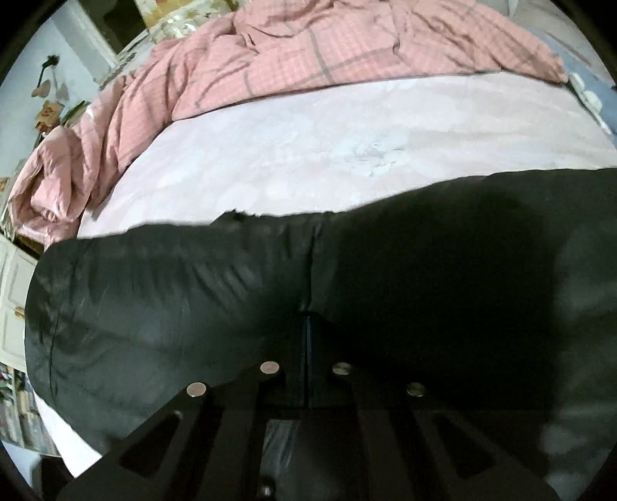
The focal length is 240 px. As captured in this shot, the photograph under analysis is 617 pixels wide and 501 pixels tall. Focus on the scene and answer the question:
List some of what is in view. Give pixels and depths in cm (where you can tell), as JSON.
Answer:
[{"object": "pale pink bed sheet", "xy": [347, 143], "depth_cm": 19.7}, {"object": "rumpled pink checked duvet", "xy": [327, 49]}]

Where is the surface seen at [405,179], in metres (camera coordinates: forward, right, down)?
(0.161, 0.074, -0.061)

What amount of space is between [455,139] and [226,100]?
33.1 cm

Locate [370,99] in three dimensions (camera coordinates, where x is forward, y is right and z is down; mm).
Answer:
(218, 72, -183)

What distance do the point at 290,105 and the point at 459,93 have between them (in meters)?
0.216

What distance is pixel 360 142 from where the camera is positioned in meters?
0.192

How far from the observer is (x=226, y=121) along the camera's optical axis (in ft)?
0.960

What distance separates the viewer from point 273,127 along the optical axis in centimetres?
24.6

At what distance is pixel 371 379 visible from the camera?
0.073 m

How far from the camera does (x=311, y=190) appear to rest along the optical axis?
0.183 m

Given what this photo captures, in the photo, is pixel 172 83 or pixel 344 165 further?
pixel 172 83

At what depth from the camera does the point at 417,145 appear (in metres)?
0.172

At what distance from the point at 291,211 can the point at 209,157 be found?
0.166 m

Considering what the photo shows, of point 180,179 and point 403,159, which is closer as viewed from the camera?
point 403,159

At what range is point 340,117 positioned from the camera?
217 mm

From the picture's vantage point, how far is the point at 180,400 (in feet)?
0.199

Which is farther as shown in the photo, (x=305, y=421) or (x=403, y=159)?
(x=403, y=159)

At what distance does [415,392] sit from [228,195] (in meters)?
0.215
